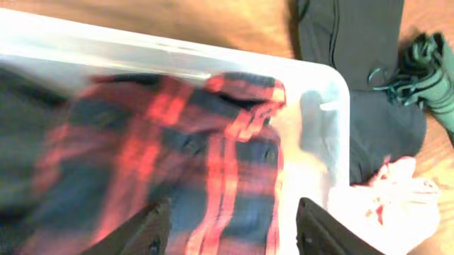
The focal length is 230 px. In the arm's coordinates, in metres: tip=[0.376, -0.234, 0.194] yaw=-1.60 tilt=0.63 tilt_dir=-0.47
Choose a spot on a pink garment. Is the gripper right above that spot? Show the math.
Pink garment: pixel (386, 208)
Spot straight below the gripper: (190, 180)
Offset right in the picture ≈ 0.296 m
Offset up in the picture ≈ -0.056 m
Picture right, in the arm's axes = (cos(yaw), sin(yaw)) = (cos(-1.60), sin(-1.60)) = (-0.029, -1.000)
Picture up, in the arm's axes = (-sin(yaw), cos(yaw)) = (1.000, -0.029)
Move = offset right × picture right + offset up × picture up = 0.296 × (-0.029, -1.000) + (-0.056) × (1.000, -0.029) = (-0.065, -0.294) m
Goal = tip + move = (0.376, -0.234) + (-0.065, -0.294) = (0.311, -0.528) m
Distance to move = √((-0.065)² + (-0.294)²) = 0.301 m
Lined up (within 0.02 m)? 0.301 ≥ 0.02, so no
